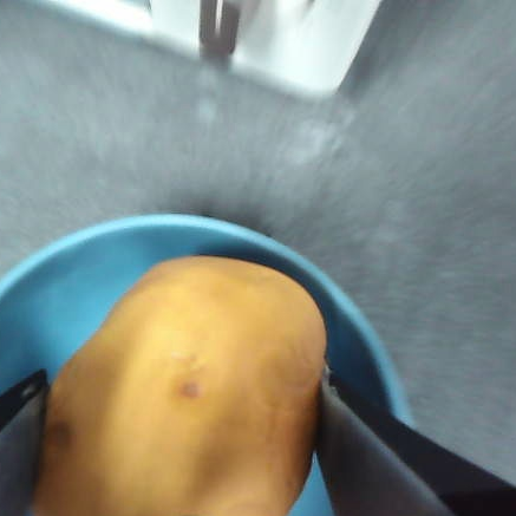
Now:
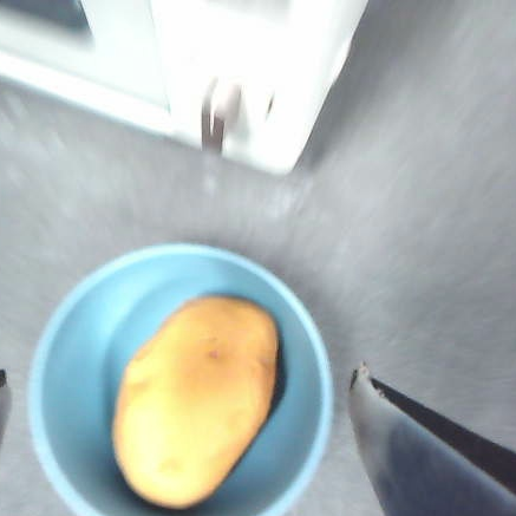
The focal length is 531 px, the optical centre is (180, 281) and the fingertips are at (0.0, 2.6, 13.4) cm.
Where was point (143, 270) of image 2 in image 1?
[106, 250]
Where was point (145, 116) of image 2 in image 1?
[115, 13]
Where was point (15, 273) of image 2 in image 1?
out of view
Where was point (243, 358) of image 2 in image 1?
[251, 398]
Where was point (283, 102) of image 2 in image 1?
out of view
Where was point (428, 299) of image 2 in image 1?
out of view
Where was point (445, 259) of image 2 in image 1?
out of view
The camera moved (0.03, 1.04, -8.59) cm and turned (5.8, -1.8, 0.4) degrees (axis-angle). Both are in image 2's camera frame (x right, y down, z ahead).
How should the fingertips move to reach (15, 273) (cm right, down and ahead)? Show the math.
In image 1: out of view, so can't triangulate
Depth by eye ≈ 29.8 cm
Right of the camera = (x − centre x) × depth / focal length = (15 − 180) × 29.8 / 531 = -9.3 cm
Down from the camera = (y − centre y) × depth / focal length = (273 − 281) × 29.8 / 531 = -0.4 cm
From the fingertips = (right, down, depth) − fingertips = (-9.3, -0.4, 29.8) − (0.0, 2.6, 13.4) = (-9.3, -3.0, 16.4) cm
Between the fingers? no
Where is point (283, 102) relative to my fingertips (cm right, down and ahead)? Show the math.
In image 1: out of view, so can't triangulate
Depth by eye ≈ 21.5 cm
Right of the camera = (x − centre x) × depth / focal length = (283 − 180) × 21.5 / 531 = 4.2 cm
Down from the camera = (y − centre y) × depth / focal length = (102 − 281) × 21.5 / 531 = -7.2 cm
From the fingertips = (right, down, depth) − fingertips = (4.2, -7.2, 21.5) − (0.0, 2.6, 13.4) = (4.2, -9.8, 8.1) cm
Between the fingers? no
